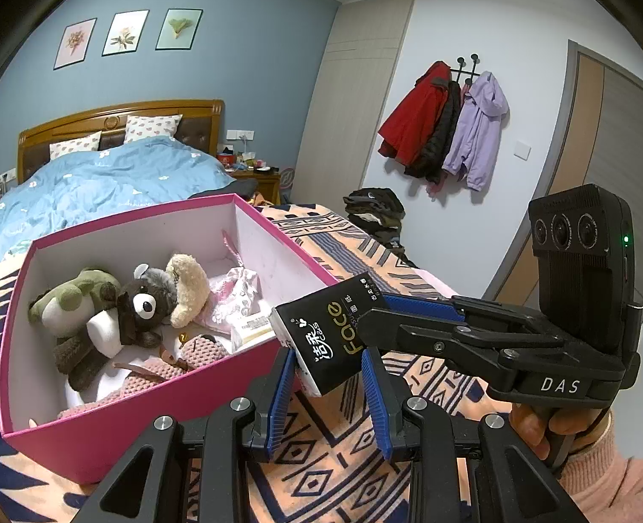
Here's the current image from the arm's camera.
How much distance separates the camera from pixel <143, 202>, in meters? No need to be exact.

0.75

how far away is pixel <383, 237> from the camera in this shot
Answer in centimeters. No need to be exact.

163

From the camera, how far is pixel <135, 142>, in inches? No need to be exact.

46

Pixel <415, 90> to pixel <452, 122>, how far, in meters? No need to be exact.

0.32

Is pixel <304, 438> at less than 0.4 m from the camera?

Yes

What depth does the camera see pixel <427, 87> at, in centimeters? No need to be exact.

120

